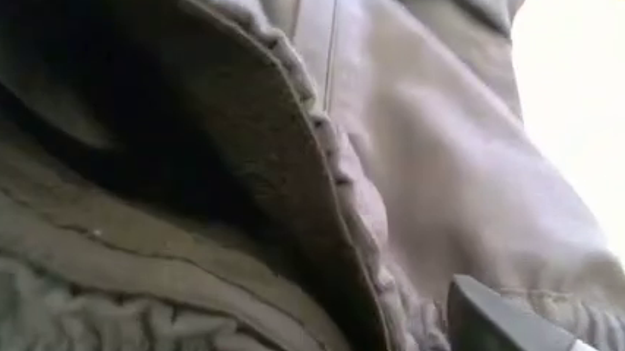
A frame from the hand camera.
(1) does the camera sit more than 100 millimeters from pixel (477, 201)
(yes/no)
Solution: yes
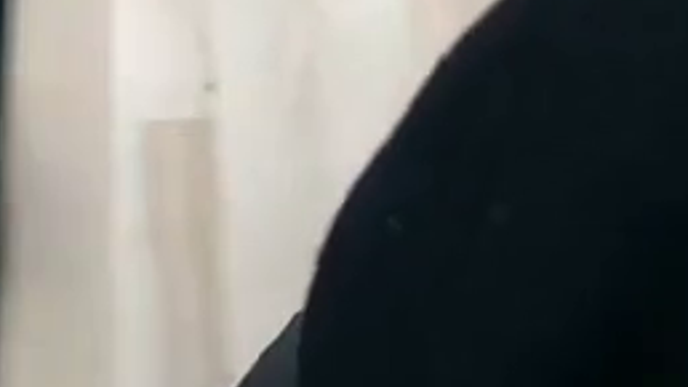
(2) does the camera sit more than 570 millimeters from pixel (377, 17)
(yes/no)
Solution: no
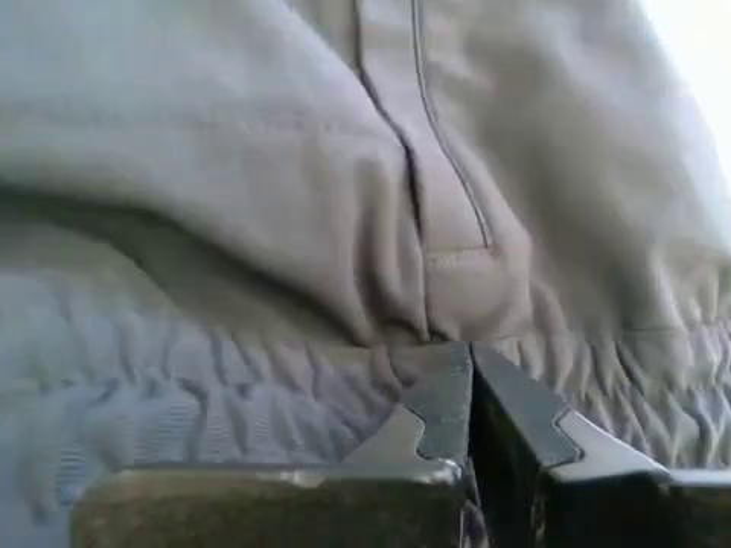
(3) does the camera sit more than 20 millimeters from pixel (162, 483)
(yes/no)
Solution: yes
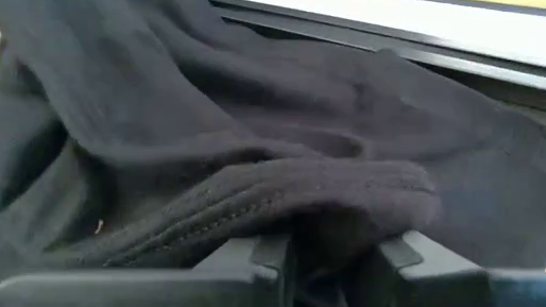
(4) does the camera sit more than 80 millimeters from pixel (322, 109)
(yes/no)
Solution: yes
